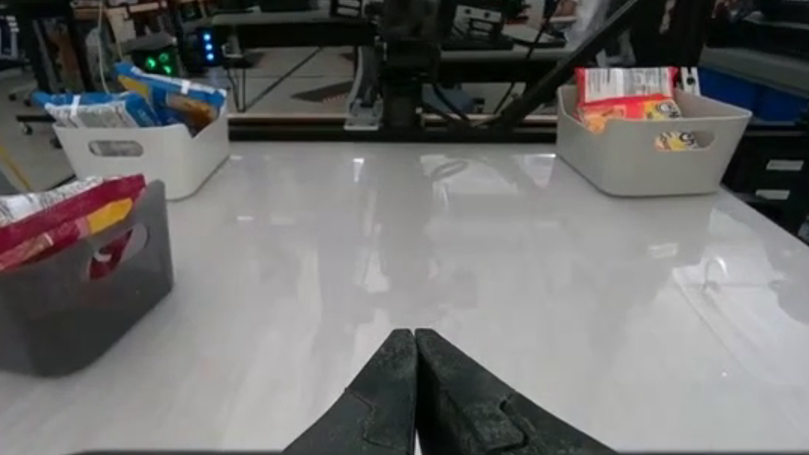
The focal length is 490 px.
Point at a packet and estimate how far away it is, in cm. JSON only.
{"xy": [18, 227], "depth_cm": 25.3}
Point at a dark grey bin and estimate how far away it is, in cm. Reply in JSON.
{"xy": [30, 321], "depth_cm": 27.7}
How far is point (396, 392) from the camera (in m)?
0.07
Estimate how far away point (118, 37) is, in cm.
398.5
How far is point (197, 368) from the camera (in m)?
0.31
